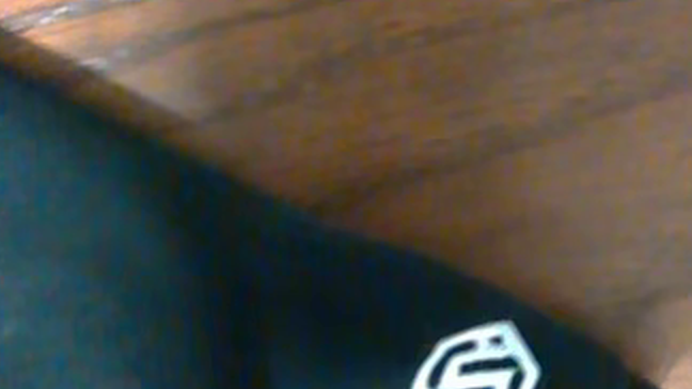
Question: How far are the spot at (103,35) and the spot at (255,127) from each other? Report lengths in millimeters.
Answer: I get 23 mm.

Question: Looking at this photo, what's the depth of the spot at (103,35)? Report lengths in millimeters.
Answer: I'd say 97 mm.

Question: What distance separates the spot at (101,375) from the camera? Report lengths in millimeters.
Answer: 98 mm or so.

